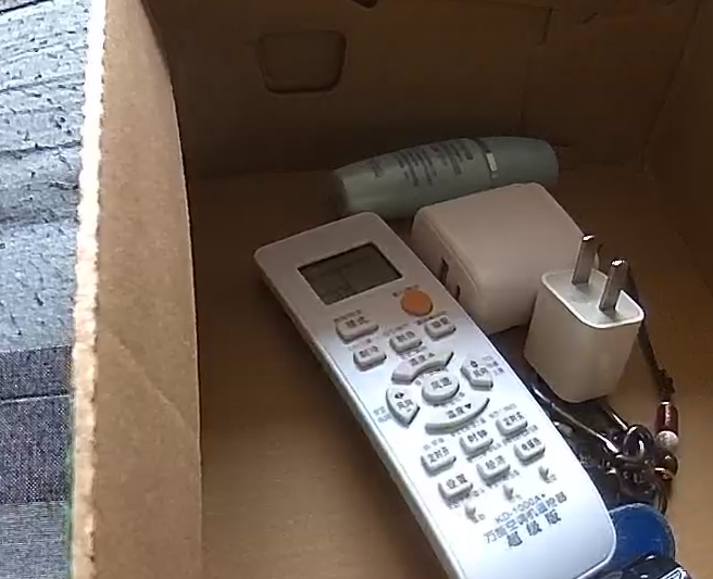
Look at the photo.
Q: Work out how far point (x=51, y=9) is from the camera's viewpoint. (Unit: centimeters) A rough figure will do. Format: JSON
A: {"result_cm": 33}
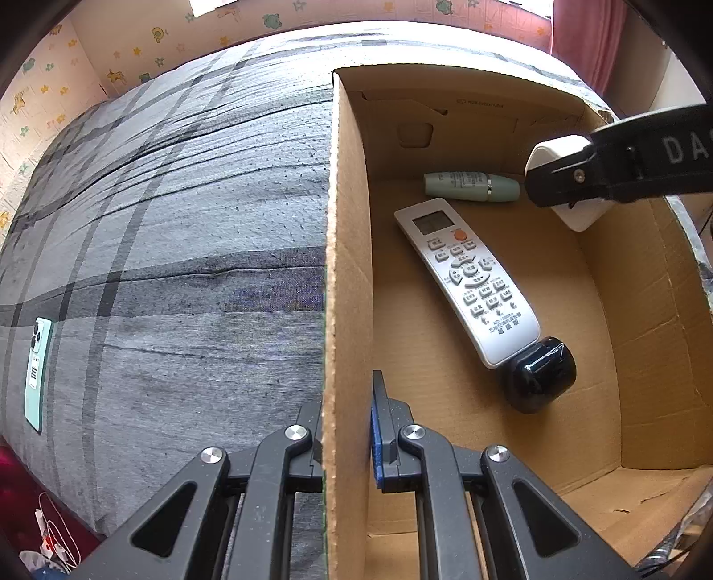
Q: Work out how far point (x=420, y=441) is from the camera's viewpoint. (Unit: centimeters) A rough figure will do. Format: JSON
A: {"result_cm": 8}
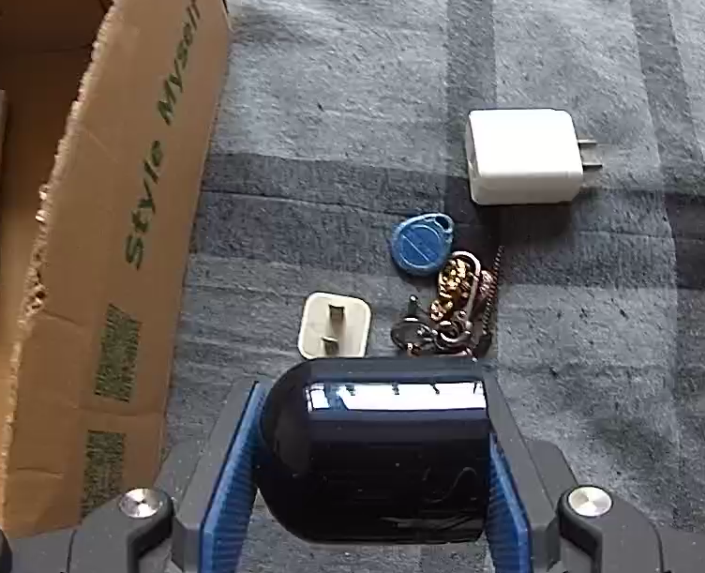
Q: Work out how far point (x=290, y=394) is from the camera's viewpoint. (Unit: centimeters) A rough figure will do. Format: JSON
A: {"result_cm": 10}
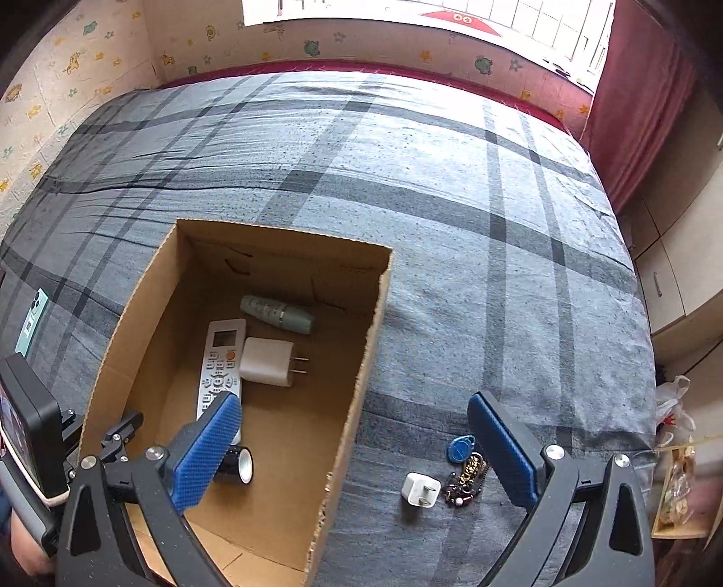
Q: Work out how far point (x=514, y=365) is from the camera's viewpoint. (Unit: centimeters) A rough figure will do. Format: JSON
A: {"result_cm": 28}
